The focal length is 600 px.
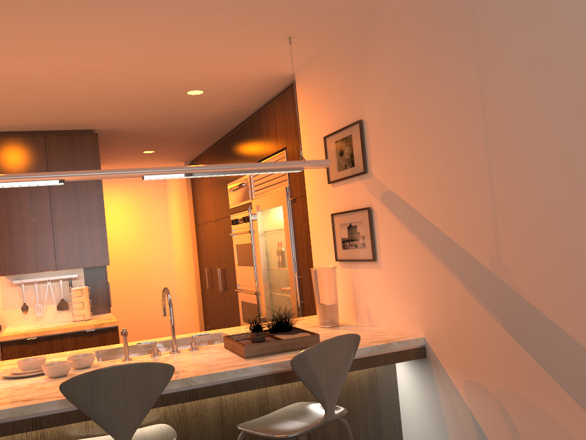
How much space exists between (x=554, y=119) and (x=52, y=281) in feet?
15.0

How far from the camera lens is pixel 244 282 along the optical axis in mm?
5804

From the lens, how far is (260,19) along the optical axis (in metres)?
3.09

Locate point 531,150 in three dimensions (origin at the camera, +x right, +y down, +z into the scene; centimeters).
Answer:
(86, -25, 217)

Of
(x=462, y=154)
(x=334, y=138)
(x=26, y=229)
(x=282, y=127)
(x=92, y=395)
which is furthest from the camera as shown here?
(x=26, y=229)

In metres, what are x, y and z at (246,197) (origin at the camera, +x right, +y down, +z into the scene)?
(-0.43, -0.20, 5.51)

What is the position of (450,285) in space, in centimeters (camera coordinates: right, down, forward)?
(70, 30, 268)

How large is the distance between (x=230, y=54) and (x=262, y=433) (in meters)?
2.23

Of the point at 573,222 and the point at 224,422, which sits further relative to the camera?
the point at 224,422

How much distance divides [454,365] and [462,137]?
1.02 metres

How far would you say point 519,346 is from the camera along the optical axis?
2.30m

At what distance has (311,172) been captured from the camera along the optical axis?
401 centimetres

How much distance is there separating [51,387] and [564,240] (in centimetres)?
212

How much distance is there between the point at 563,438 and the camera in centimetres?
212

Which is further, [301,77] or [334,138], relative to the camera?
[301,77]

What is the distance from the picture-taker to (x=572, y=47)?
6.47 ft

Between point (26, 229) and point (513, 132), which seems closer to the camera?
point (513, 132)

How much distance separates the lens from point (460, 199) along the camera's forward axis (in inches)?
101

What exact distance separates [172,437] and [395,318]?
131 centimetres

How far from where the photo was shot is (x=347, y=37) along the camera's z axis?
3.40m

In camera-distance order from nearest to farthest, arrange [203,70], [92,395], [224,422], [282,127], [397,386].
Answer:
[92,395], [224,422], [397,386], [203,70], [282,127]

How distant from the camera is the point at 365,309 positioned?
345cm

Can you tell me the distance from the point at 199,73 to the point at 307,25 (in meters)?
0.98
